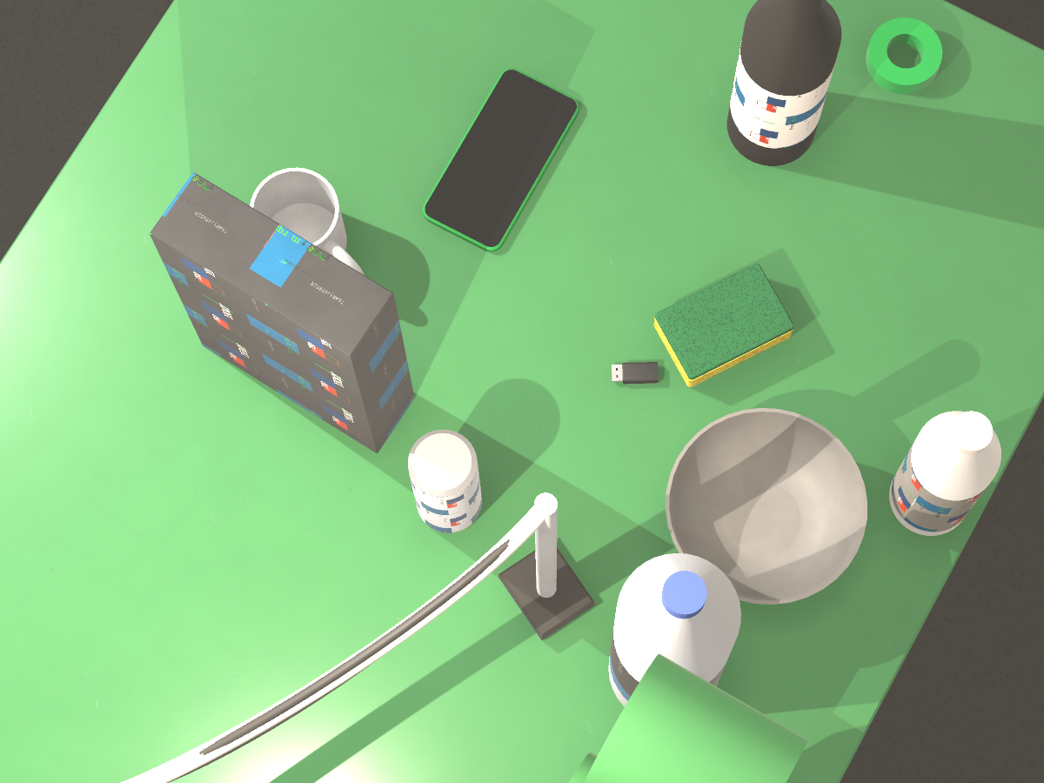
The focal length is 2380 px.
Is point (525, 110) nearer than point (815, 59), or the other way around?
point (815, 59)

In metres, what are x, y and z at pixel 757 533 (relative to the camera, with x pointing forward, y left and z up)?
(1.924, -0.190, -0.115)

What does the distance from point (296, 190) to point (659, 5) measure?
0.36 metres

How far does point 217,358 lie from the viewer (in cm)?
197.5

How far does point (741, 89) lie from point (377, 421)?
397 mm

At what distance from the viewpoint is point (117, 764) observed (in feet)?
6.18

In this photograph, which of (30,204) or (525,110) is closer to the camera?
(525,110)

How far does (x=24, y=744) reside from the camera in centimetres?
188.8

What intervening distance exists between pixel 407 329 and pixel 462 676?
0.967ft

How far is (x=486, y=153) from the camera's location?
79.27 inches

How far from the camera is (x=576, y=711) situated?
1890 mm

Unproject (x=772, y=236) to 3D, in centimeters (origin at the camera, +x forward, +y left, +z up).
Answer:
(199.9, -21.1, 13.1)

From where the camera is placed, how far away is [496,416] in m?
1.96

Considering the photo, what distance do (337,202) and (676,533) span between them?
15.07 inches

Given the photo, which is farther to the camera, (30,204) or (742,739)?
(30,204)

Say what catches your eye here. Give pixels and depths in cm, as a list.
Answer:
- box (286, 311): 169.5 cm
- plug (635, 372): 195.8 cm

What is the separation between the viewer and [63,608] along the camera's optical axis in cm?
191.8

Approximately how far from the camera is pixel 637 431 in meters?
1.95
